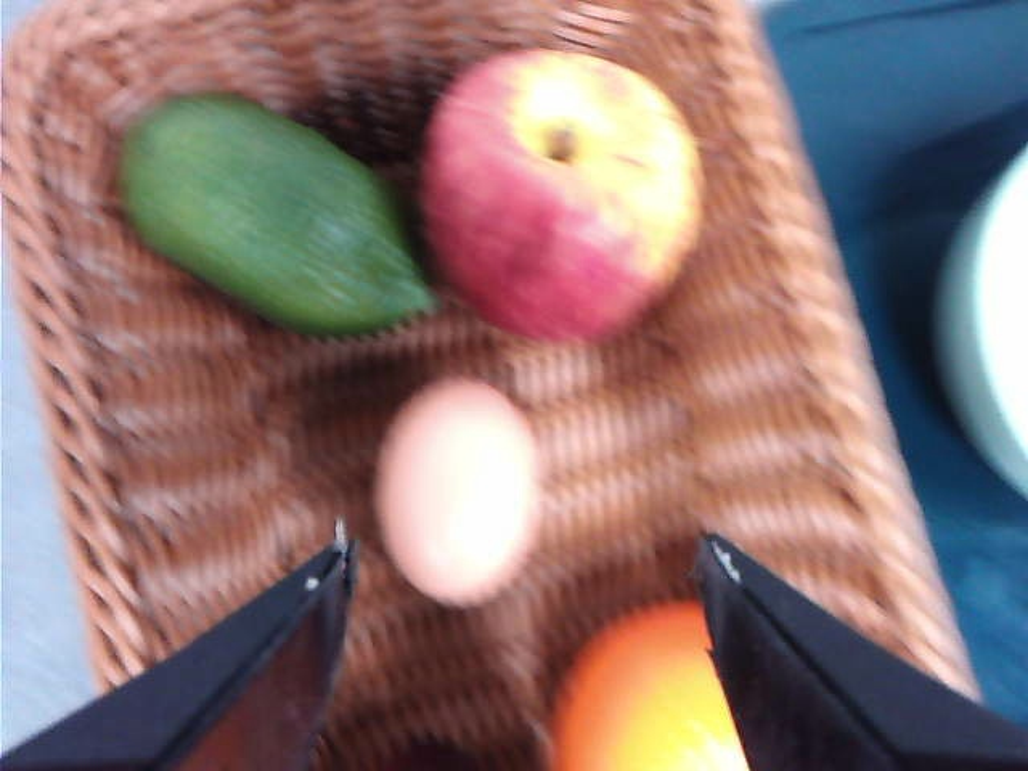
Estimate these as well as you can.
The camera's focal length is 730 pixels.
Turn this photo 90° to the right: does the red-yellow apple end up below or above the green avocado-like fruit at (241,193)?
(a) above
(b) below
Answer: (b)
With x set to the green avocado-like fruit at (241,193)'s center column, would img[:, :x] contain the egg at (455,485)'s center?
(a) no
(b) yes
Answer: (a)
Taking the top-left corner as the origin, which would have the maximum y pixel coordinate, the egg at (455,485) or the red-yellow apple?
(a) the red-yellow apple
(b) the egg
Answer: (b)
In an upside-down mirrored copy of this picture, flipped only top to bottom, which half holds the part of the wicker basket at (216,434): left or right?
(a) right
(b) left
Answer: (b)
